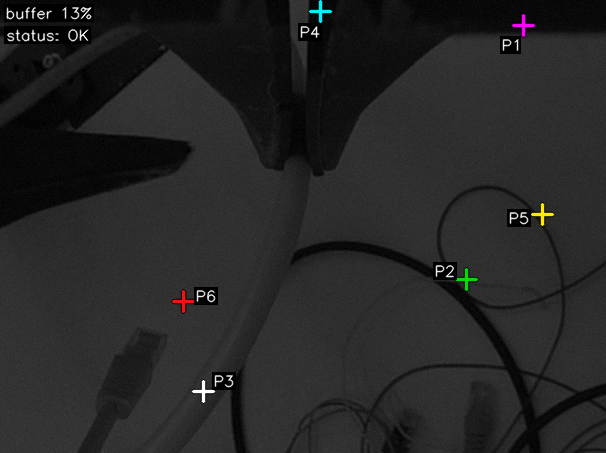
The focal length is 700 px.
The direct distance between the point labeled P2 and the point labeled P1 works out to 38.9 cm.
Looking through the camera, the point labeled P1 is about 3.5 cm away.
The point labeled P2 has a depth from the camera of 41.3 cm.
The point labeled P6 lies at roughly 49.6 cm from the camera.
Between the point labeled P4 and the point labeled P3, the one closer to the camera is the point labeled P4.
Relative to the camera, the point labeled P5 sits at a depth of 39.4 cm.
